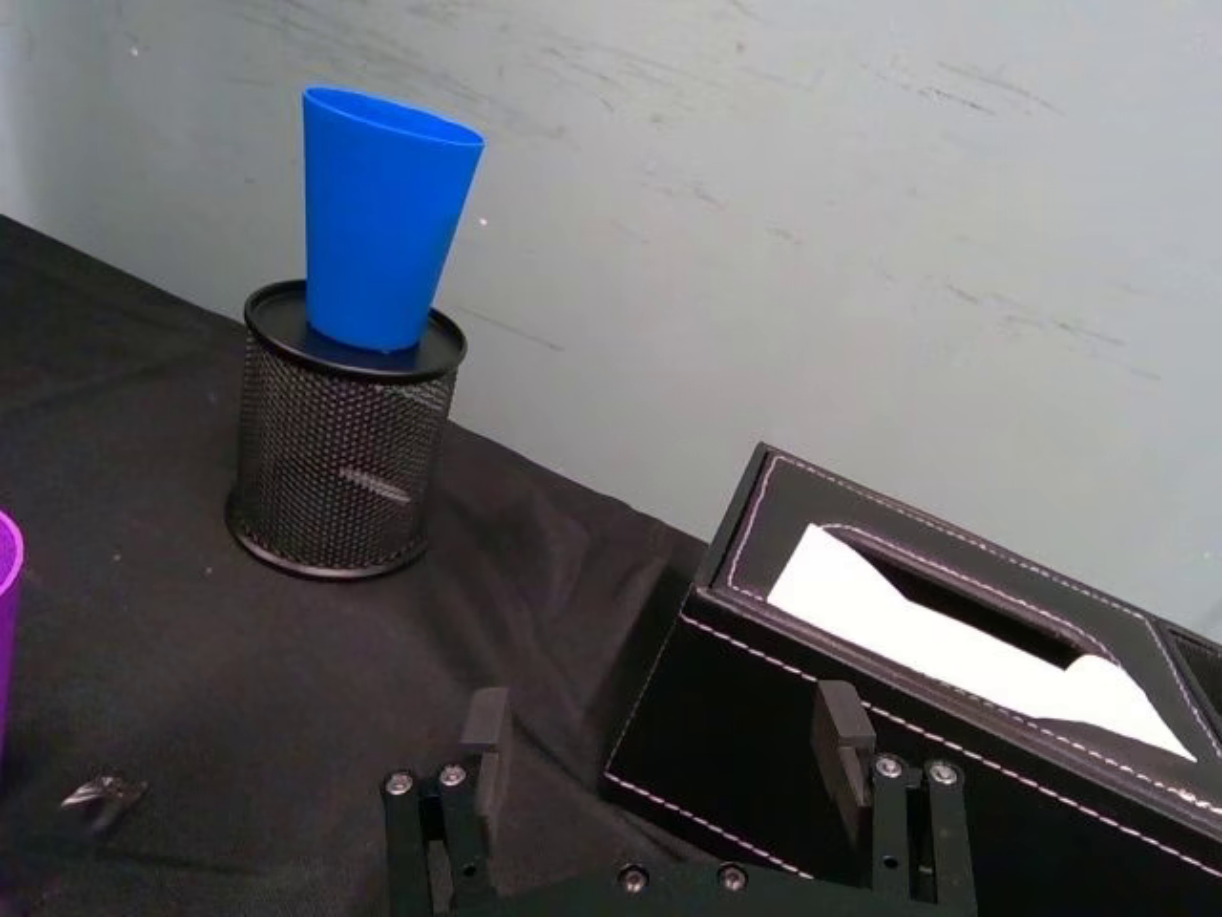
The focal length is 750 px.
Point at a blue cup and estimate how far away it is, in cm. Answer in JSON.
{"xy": [388, 163], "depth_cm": 24.3}
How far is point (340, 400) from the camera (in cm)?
26.8
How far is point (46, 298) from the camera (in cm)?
42.8
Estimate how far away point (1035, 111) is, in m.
0.550
